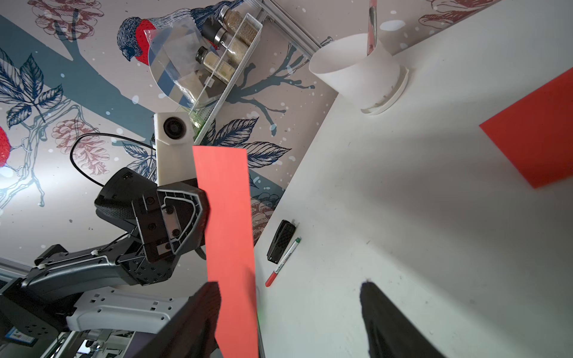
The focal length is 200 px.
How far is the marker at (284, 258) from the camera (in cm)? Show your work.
Physical size: about 14.7 cm
Edges: (266, 286), (299, 237)
Apparent size = sqrt((299 - 266)^2 + (286 - 237)^2) = 59 px
Distance = focal length * physical size / apparent size = 200 * 14.7 / 59 = 49.8 cm
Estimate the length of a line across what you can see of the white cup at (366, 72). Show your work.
Physical size: about 17.7 cm
Edges: (328, 44), (392, 92)
Apparent size = sqrt((392 - 328)^2 + (92 - 44)^2) = 80 px
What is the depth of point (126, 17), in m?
0.592
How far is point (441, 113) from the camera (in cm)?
31.5
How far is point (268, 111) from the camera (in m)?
0.747
